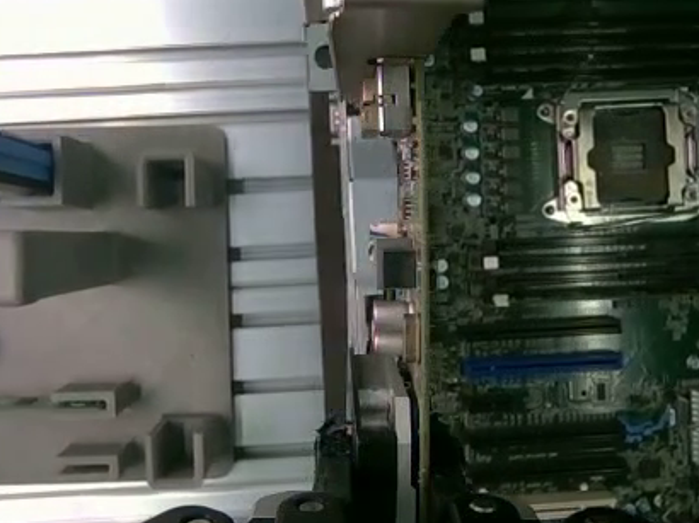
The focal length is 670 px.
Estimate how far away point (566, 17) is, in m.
0.380
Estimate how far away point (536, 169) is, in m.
0.382
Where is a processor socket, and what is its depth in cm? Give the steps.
Pixel: (626, 142)
Opposite edges: (625, 90), (629, 219)
Span in pixels = sqrt((629 - 625)**2 + (219 - 90)**2) = 129 px
Real span ~ 7.4 cm
Depth = focal length * real span / span in pixels = 670 * 7.4 / 129 = 38.4 cm
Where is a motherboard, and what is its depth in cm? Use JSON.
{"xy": [635, 189], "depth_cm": 38.3}
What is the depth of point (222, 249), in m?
0.395
